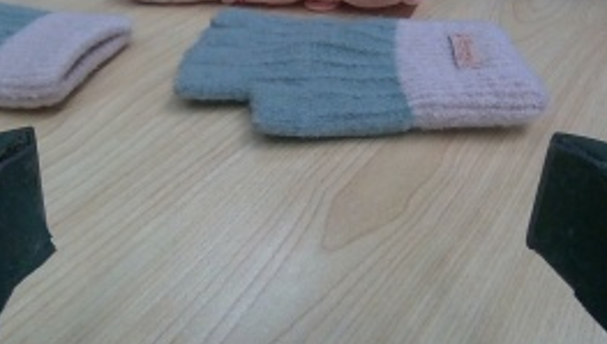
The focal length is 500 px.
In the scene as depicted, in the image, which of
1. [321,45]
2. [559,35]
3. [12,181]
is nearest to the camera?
[12,181]

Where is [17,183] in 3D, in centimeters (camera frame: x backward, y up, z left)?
(-7.5, -0.2, 4.6)

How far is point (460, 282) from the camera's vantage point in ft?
0.527

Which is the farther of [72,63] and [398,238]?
[72,63]

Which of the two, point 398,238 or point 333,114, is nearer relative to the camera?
point 398,238

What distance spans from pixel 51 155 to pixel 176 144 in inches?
2.01

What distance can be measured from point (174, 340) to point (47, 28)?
18.5 cm

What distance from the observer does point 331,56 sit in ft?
0.774

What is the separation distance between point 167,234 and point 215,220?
17 millimetres

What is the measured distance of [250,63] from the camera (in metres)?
0.232

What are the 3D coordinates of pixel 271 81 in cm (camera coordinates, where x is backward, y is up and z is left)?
(-21.9, 4.0, 1.5)

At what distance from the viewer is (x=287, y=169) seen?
0.195 metres

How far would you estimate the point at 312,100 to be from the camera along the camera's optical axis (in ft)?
0.695

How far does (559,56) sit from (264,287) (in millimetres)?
204

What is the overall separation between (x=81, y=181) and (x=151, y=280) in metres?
0.057

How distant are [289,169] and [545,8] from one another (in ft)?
0.703

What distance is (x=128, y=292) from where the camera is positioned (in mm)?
149

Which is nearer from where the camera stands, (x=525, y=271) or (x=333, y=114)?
(x=525, y=271)

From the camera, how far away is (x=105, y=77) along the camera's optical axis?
0.789ft

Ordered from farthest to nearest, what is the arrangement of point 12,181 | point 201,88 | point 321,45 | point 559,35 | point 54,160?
point 559,35
point 321,45
point 201,88
point 54,160
point 12,181

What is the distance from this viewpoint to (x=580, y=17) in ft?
0.992

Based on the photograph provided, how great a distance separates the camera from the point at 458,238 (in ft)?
0.569

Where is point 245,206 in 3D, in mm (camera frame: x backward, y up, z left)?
(-179, -12, 21)
